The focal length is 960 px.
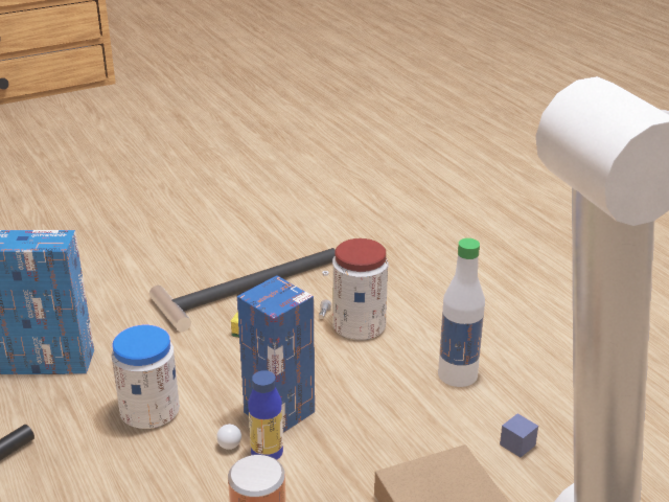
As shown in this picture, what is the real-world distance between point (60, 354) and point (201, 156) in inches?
30.01

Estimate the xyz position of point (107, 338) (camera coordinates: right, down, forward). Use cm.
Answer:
(-36.1, 13.9, 153.6)

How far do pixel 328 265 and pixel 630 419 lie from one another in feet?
2.904

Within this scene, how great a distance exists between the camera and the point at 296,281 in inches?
65.99

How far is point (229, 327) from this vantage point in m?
1.560

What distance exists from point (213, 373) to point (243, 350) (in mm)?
159

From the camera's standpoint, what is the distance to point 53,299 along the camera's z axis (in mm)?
1387

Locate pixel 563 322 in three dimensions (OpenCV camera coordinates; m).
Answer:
(0.375, 0.117, 1.574)

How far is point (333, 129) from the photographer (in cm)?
222.4

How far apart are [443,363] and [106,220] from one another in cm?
77.4

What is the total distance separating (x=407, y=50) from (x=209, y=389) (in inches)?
59.49

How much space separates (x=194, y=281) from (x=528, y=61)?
1.335 meters

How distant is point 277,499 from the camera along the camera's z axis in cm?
110.4

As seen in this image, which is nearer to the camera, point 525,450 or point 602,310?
point 602,310

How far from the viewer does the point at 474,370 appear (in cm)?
142.8

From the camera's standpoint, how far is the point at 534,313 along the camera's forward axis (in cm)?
159.6

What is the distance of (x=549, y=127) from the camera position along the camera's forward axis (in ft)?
2.537

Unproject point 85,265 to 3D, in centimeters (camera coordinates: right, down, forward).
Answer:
(-44.4, 2.5, 172.1)

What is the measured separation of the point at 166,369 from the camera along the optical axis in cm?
131.7
